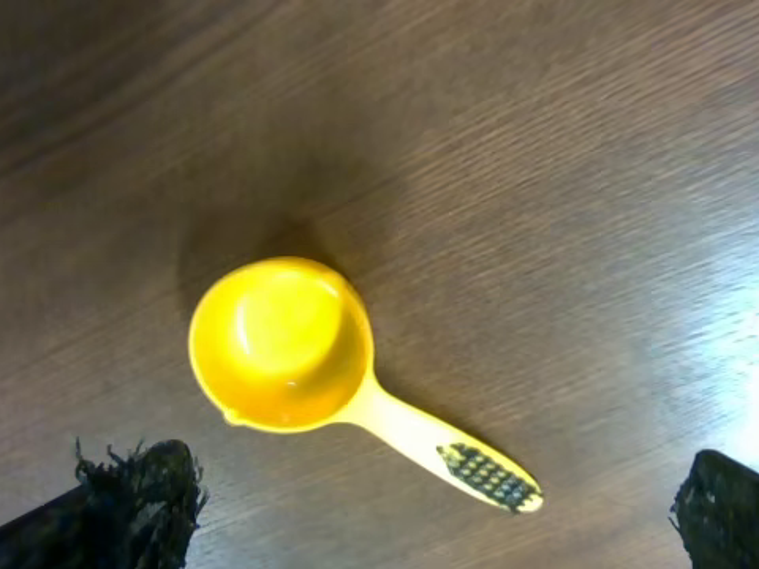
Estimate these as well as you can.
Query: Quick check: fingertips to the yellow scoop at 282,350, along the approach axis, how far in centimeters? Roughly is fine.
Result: 10 centimeters
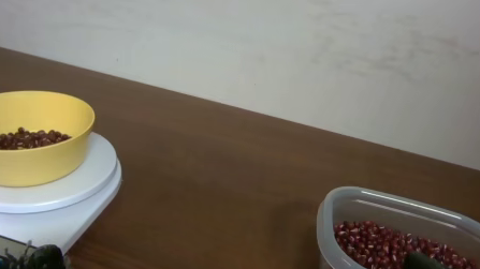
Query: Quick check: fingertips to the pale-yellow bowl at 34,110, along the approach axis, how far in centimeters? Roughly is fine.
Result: 27 centimeters
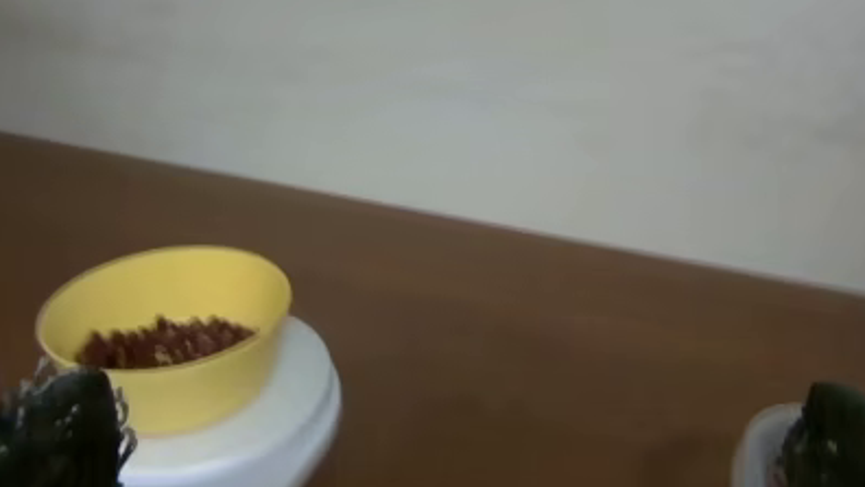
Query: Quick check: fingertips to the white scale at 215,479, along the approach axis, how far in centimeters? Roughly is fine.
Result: 16 centimeters
